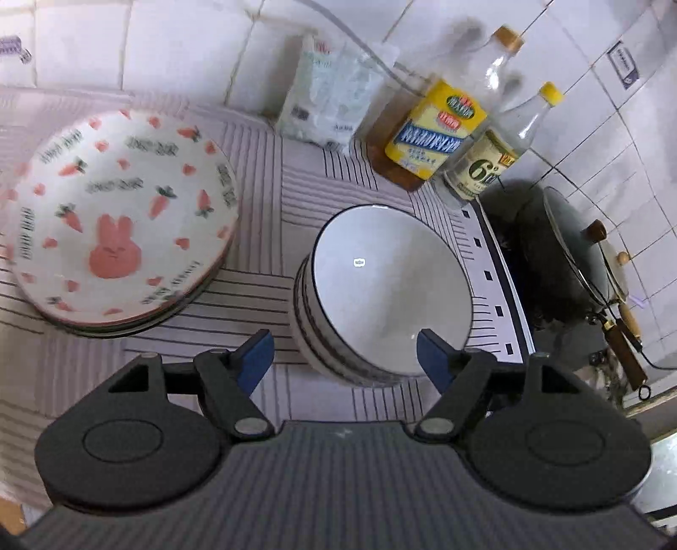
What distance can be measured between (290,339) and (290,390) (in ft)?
0.139

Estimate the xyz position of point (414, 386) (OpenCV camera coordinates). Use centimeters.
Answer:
(7.0, 12.0, 28.1)

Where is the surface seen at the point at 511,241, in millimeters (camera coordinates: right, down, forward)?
(313, -36, 520)

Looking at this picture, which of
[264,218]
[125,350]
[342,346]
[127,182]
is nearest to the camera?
[342,346]

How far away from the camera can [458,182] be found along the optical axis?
0.434 metres

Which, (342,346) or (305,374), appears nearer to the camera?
(342,346)

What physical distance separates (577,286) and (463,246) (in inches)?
8.36

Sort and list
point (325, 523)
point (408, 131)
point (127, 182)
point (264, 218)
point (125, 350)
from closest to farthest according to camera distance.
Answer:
point (325, 523) → point (125, 350) → point (127, 182) → point (264, 218) → point (408, 131)

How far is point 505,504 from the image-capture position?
0.036 meters

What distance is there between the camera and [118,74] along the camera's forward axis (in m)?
0.268

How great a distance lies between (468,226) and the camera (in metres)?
0.469

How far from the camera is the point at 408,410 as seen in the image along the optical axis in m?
0.266

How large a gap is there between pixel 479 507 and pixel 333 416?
0.216m

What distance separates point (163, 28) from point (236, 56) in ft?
0.329

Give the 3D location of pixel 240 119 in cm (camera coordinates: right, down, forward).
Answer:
(-12.4, -17.6, 34.9)

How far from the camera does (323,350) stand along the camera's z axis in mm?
177

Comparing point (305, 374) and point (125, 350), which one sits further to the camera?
point (305, 374)

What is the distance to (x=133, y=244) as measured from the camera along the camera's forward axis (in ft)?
0.659

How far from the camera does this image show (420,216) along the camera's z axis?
16.42 inches

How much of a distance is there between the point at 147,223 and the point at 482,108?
36.4 centimetres

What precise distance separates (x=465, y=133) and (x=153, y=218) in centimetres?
34.7

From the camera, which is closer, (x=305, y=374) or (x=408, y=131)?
(x=305, y=374)

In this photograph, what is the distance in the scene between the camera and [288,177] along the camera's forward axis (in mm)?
336
